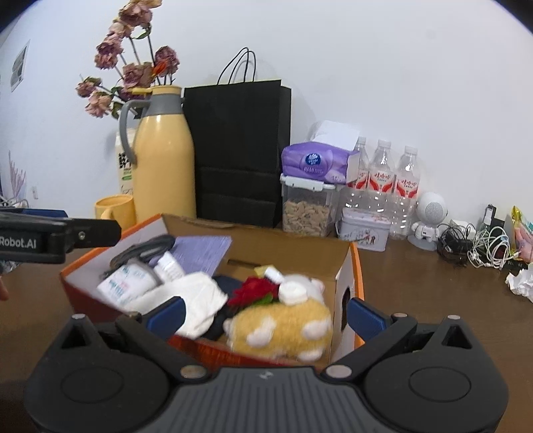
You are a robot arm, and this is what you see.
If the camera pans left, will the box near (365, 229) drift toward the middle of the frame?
No.

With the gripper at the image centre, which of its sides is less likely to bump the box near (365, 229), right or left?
Left.

